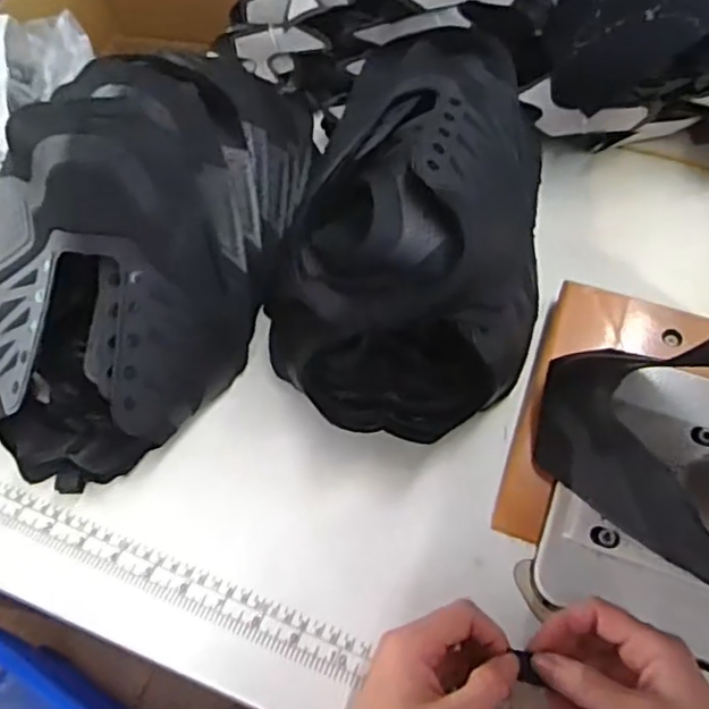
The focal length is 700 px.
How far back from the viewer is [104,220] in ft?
1.406

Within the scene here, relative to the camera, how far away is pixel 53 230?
438mm

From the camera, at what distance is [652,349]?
50.9 centimetres

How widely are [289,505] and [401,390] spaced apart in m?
0.113

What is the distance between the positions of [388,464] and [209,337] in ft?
0.499

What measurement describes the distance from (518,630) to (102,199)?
36.2 cm

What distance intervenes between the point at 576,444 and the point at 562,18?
33.4 cm

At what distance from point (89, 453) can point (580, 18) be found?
0.482 m

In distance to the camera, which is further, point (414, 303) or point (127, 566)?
point (127, 566)

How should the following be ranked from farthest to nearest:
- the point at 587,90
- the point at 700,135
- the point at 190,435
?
the point at 700,135, the point at 587,90, the point at 190,435

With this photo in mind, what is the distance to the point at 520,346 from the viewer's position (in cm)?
49.6

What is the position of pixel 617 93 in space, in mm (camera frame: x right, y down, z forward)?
(214, -212, 570)

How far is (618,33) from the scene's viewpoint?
1.715 ft

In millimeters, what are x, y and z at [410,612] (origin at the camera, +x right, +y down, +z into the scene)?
(34, 160, 438)

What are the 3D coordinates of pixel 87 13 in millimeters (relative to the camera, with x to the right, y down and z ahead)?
(-552, -706, 1446)

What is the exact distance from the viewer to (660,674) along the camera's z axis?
1.136ft

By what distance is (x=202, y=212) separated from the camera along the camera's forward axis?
0.458 m

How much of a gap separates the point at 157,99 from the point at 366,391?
24.4cm

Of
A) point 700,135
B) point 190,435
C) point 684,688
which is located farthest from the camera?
point 700,135

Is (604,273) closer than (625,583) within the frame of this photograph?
No

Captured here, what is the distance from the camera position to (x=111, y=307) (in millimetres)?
440

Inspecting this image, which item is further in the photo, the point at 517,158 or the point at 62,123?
the point at 517,158

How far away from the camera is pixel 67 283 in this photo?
46.7 cm
